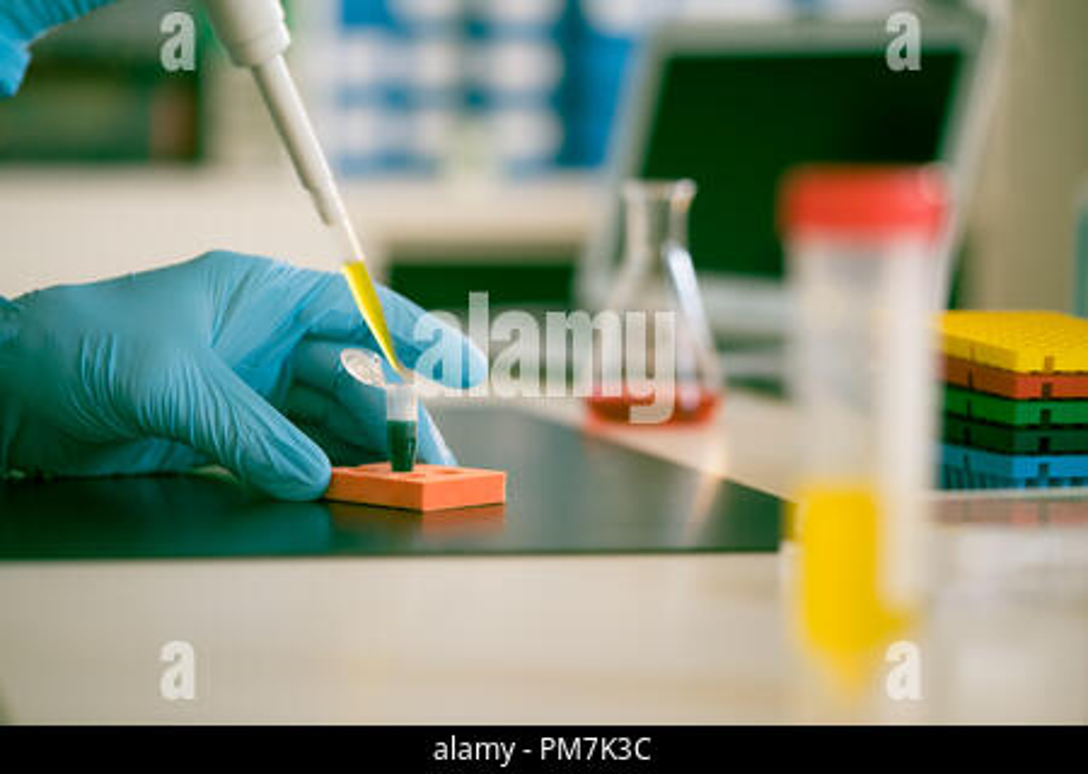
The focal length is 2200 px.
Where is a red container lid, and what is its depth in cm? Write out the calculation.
Pixel: (864, 201)
Opposite edges: (779, 201), (946, 199)
Size in the image = √((946 − 779)² + (201 − 199)²) = 167 px
Actual size ≈ 3.8 cm
Depth = focal length × actual size / size in the image = 2200 × 3.8 / 167 = 50.1 cm
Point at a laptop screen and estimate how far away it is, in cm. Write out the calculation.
Pixel: (784, 134)
Opposite edges: (641, 175), (961, 66)
Size in the image = √((961 − 641)² + (175 − 66)²) = 338 px
Actual size ≈ 21.9 cm
Depth = focal length × actual size / size in the image = 2200 × 21.9 / 338 = 142.5 cm
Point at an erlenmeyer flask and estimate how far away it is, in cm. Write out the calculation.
Pixel: (656, 318)
Opposite edges: (654, 422), (656, 182)
Size in the image = √((656 − 654)² + (422 − 182)²) = 240 px
Actual size ≈ 10.4 cm
Depth = focal length × actual size / size in the image = 2200 × 10.4 / 240 = 95.3 cm
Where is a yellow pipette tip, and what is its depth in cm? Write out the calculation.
Pixel: (373, 310)
Opposite edges: (349, 262), (404, 378)
Size in the image = √((404 − 349)² + (378 − 262)²) = 128 px
Actual size ≈ 4.1 cm
Depth = focal length × actual size / size in the image = 2200 × 4.1 / 128 = 70.5 cm
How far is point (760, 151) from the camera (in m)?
1.43
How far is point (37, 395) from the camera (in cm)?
74.4
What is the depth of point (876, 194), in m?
0.50
